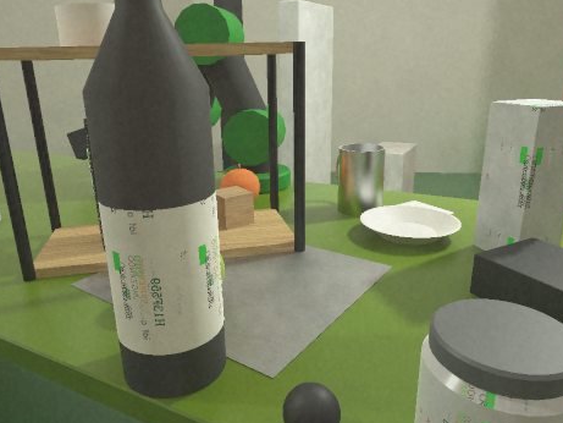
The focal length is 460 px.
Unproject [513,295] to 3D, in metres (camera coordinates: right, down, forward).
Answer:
(0.231, 0.083, 0.466)

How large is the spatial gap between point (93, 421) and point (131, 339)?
3.208 feet

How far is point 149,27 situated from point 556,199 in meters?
0.510

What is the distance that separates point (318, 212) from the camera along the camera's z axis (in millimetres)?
790

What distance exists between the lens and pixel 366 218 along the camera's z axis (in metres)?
0.702

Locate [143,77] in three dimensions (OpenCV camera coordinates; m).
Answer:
(-0.088, -0.085, 0.286)

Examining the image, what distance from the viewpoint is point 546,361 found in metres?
0.238

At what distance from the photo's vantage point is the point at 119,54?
289 millimetres

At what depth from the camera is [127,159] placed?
0.297 m

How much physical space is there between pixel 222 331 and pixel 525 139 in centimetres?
41.0

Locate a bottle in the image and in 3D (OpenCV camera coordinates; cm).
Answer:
(156, 193), at (-8.4, -1.2, 30.6)

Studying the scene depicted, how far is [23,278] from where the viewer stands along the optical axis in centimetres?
54.9

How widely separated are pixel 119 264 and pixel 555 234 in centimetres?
52.5

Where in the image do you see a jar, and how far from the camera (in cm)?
(498, 411), 23.3 cm

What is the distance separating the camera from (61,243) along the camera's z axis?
632mm

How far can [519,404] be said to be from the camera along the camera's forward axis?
232mm
